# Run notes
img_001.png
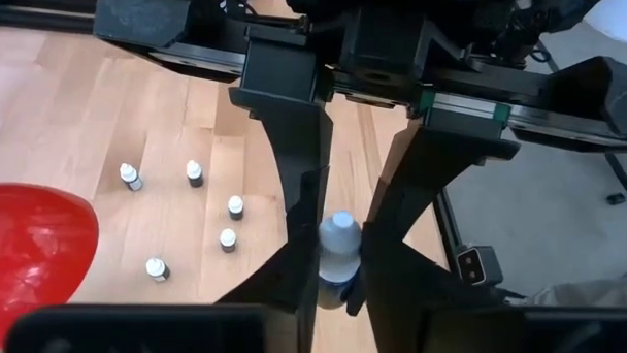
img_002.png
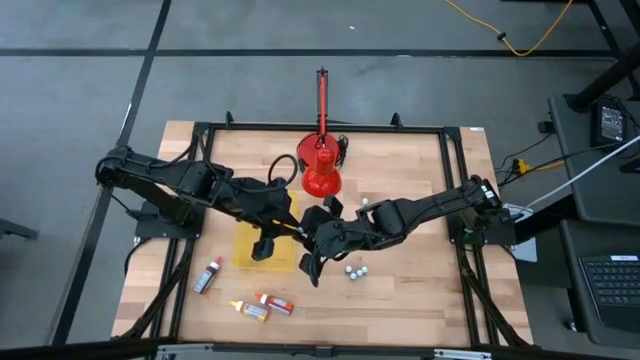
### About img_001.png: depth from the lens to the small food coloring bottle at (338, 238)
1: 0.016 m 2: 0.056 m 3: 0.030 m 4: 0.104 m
4

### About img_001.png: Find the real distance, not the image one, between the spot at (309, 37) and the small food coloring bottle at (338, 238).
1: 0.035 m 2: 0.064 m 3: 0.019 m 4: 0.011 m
2

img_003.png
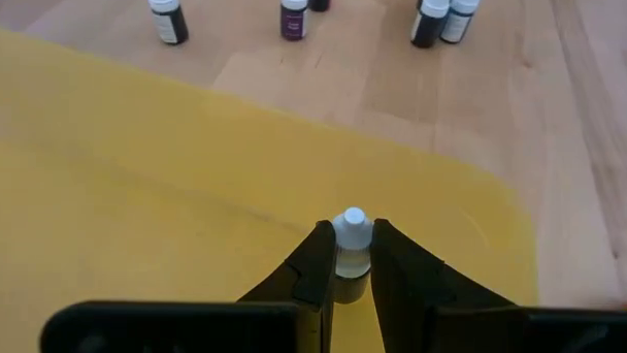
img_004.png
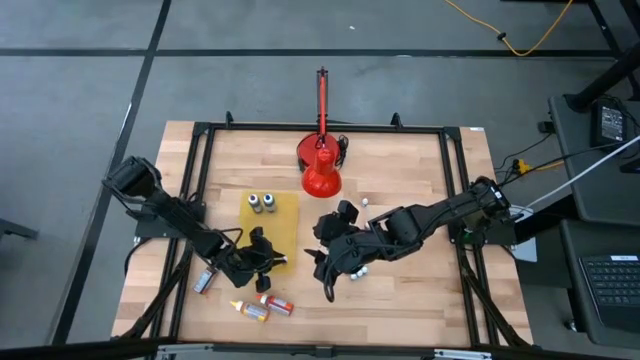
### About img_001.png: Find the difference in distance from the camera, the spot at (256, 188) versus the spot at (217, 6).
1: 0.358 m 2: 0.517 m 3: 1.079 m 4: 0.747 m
1

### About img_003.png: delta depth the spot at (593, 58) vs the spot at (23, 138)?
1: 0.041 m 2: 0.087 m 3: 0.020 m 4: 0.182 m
2

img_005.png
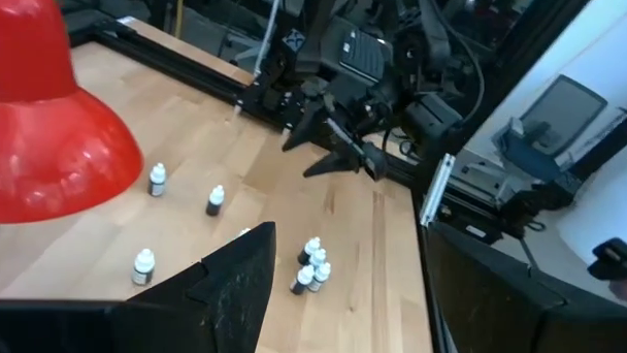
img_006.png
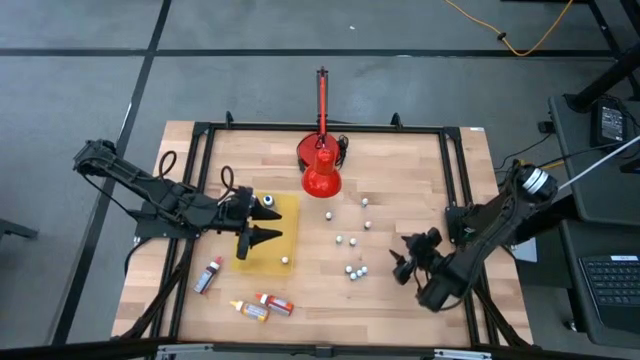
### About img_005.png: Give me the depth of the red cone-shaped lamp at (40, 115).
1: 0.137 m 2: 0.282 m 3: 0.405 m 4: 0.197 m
4

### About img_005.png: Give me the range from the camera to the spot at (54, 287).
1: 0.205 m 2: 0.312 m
2

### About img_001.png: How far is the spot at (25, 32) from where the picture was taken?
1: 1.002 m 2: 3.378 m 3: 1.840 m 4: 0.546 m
4

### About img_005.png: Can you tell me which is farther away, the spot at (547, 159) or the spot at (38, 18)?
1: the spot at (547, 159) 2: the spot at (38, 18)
1

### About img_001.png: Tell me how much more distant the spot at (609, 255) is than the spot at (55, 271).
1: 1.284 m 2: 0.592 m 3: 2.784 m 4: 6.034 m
1

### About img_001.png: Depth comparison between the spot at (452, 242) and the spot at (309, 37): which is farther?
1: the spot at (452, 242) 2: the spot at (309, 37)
1

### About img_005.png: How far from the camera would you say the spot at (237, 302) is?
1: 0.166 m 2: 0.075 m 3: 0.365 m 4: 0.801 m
2

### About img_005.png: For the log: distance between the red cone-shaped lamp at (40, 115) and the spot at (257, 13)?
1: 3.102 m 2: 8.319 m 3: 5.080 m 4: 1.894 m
1

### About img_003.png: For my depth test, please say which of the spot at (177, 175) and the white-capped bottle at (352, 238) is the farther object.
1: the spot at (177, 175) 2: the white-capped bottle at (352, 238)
1

